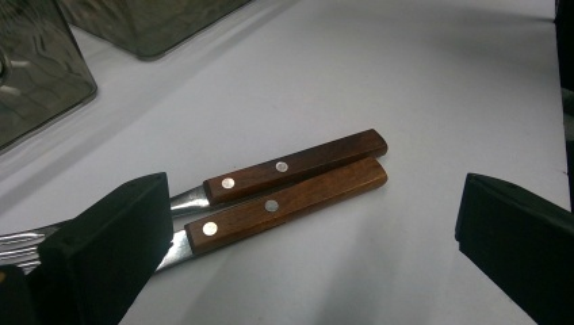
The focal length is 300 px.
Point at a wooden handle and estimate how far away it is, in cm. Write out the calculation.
Position in the image: (268, 211)
Edge pixels: (190, 240), (383, 169)
Apparent span = √((383 - 190)² + (240 - 169)²) = 206 px
True span ≈ 9.8 cm
Depth = focal length · true span / apparent span = 300 · 9.8 / 206 = 14.3 cm
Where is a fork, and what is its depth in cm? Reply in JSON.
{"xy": [228, 188], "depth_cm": 13.3}
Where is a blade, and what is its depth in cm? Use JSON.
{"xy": [180, 253], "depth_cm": 11.9}
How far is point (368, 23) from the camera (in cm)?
26.7
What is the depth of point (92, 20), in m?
0.197
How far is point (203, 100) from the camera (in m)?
0.182
